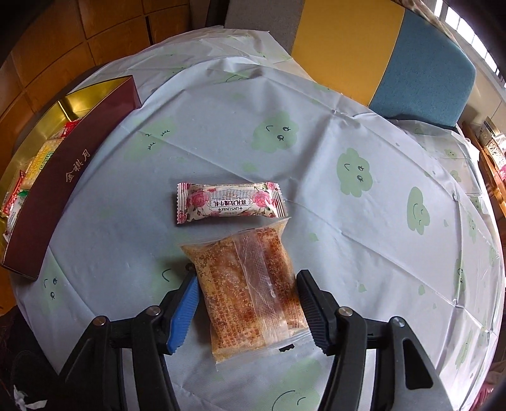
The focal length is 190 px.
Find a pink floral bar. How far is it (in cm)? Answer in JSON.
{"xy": [199, 201], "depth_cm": 13.9}
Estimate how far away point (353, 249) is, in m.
0.144
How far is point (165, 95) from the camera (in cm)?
21.9
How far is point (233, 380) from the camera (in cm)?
9.9
